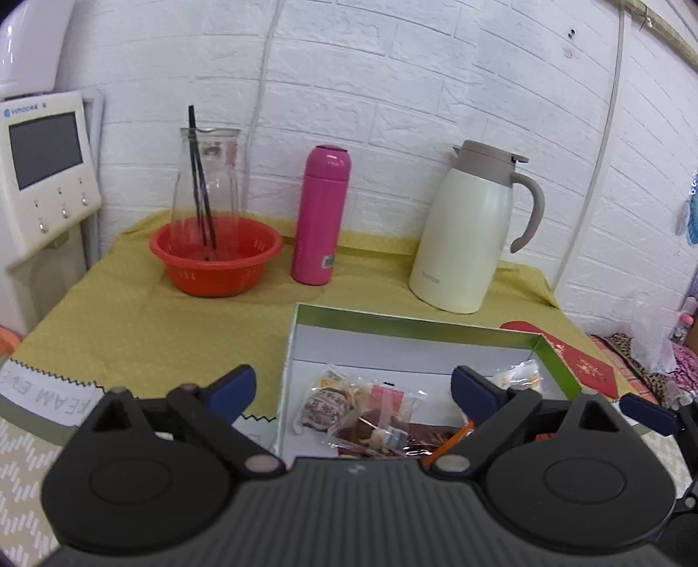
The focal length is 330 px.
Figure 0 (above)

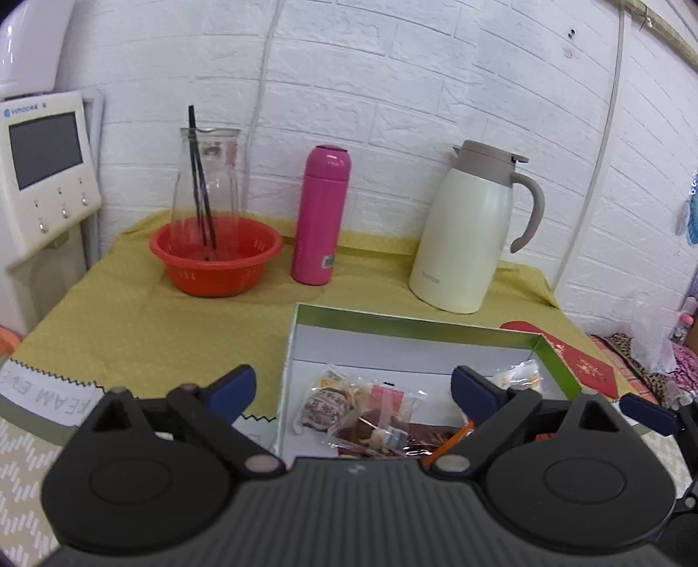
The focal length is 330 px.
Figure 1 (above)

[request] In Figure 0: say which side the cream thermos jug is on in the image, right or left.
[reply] right
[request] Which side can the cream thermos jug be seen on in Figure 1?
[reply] right
